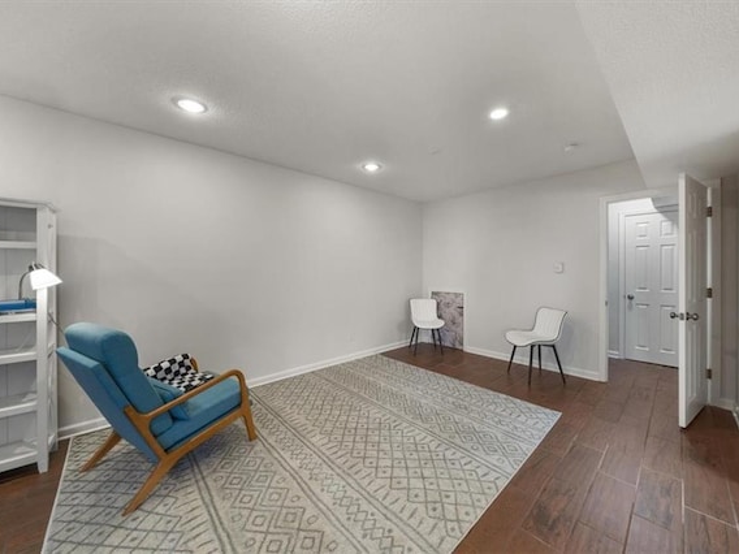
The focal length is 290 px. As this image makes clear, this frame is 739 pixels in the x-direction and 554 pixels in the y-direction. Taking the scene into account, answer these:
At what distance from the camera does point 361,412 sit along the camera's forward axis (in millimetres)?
2668

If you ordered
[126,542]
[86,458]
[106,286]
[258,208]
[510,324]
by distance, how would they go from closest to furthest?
[126,542] → [86,458] → [106,286] → [258,208] → [510,324]

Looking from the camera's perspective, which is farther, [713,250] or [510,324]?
[510,324]

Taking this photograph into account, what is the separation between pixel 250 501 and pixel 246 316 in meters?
1.95

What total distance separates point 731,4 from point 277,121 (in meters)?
2.56

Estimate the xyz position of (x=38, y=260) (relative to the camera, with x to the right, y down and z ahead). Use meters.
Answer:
(-2.17, -0.11, 2.07)

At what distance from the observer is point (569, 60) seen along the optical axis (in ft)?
5.25

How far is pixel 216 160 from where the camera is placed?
123 inches

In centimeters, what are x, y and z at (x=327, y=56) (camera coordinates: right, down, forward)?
(-23, -126, 168)

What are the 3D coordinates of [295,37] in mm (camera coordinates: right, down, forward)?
(-376, -1258, 1560)

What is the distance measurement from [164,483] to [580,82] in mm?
3624

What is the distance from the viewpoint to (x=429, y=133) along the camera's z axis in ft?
8.54

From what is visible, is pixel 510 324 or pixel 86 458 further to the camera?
pixel 510 324

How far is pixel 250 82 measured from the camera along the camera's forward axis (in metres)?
1.99

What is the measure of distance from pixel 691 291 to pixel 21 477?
498 centimetres

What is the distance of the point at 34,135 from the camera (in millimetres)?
2328

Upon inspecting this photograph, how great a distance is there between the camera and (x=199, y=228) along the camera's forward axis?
3.04 metres

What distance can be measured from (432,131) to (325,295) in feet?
7.83

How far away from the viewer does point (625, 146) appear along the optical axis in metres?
2.69

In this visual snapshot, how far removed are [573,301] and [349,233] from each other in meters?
3.05

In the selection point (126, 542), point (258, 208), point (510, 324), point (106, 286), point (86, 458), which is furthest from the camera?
point (510, 324)

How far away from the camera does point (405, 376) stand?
11.6 feet
